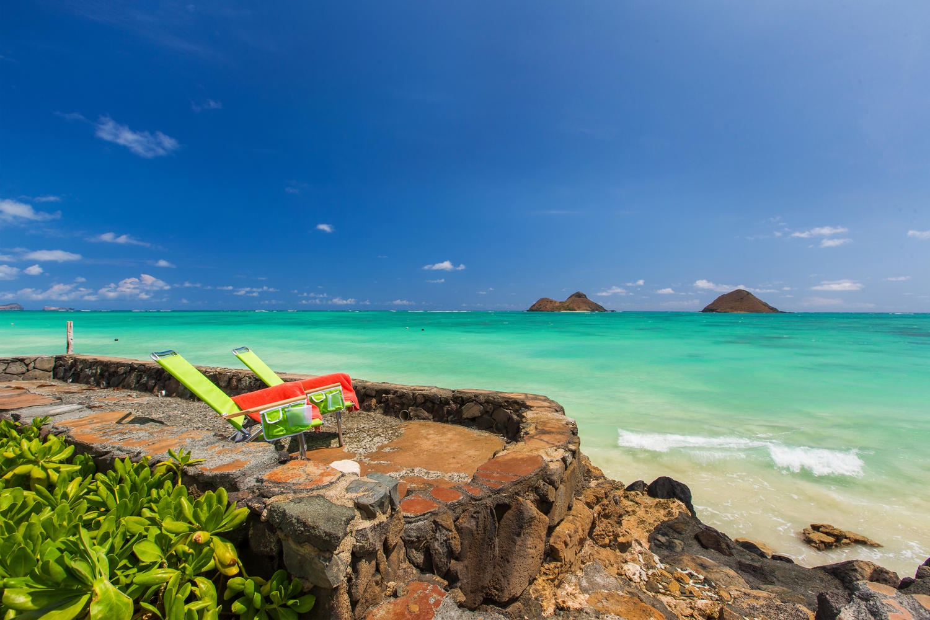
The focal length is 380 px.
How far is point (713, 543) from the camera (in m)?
3.27
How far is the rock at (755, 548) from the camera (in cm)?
343.9
